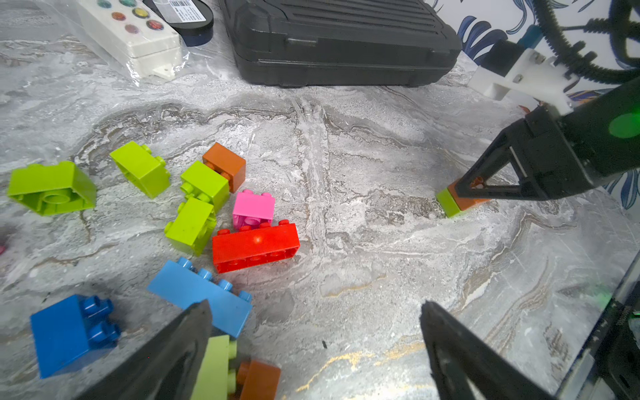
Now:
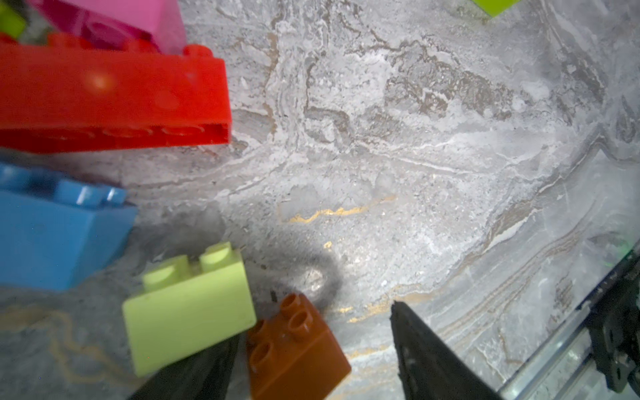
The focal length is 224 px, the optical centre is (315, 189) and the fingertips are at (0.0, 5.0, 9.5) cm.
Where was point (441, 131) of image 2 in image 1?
[404, 232]
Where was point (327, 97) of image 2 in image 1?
[335, 226]
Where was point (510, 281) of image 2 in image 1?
[495, 331]
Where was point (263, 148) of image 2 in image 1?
[308, 257]
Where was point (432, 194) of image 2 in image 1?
[410, 270]
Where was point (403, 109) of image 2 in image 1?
[377, 224]
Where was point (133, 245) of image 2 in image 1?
[253, 315]
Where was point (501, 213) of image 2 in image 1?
[466, 278]
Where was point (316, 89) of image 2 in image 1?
[329, 223]
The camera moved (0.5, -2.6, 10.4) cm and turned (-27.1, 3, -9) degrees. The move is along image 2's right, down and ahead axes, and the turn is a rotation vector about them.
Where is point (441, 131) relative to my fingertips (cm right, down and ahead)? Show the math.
Same point in image 1: (404, 232)
Lens distortion: small
With the camera's turn undone = (404, 232) rotated by (27.1, -3, 9) degrees = (392, 137)
Disparity in x = 392 − 441 = -49 px
Pixels from centre = 392 − 315 = 77 px
Depth = (focal length × move right − pixels from centre × move ahead) / disparity = (224 × 0.5 − 77 × 10.4) / (-49) = (112 − 800.8) / (-49) = -688.8 / (-49) = 14.1 cm
Right of the camera ≈ 8.0 cm
Down from the camera ≈ -3.4 cm
From the fingertips = (right, down, depth) − fingertips = (8.0, -3.4, 14.1) − (0.0, 5.0, 9.5) = (8.0, -8.4, 4.6) cm
If I closed now, would that point be between the fingertips? no
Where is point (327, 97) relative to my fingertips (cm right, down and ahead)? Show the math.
Same point in image 1: (335, 226)
Lens distortion: small, but non-square pixels can throw off triangulation
Depth by eye ≈ 11.6 cm
Right of the camera ≈ 0.6 cm
Down from the camera ≈ -4.5 cm
From the fingertips = (right, down, depth) − fingertips = (0.6, -4.5, 11.6) − (0.0, 5.0, 9.5) = (0.6, -9.5, 2.1) cm
If I closed now, would that point be between the fingertips? no
